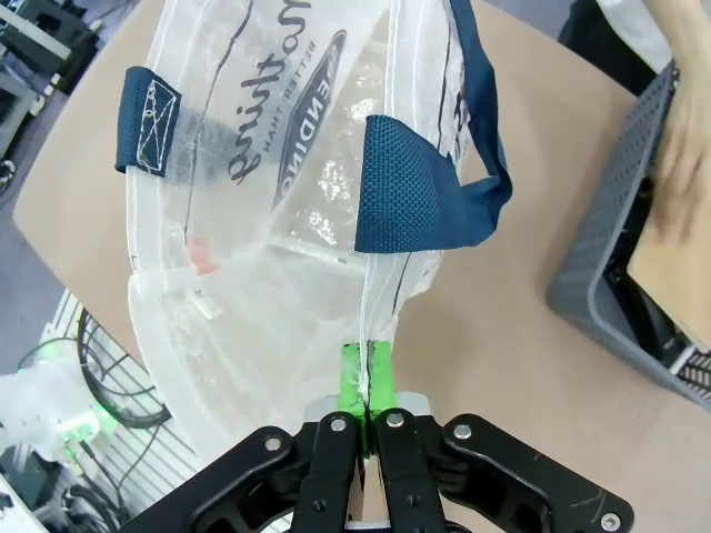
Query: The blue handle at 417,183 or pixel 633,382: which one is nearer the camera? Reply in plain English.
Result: The blue handle at 417,183, I think.
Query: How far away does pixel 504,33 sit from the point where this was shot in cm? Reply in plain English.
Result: Roughly 39.3 centimetres.
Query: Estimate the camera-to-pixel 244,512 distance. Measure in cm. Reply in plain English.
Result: Approximately 8.7 centimetres.
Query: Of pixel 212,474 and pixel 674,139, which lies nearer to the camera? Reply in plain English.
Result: Going with pixel 212,474.
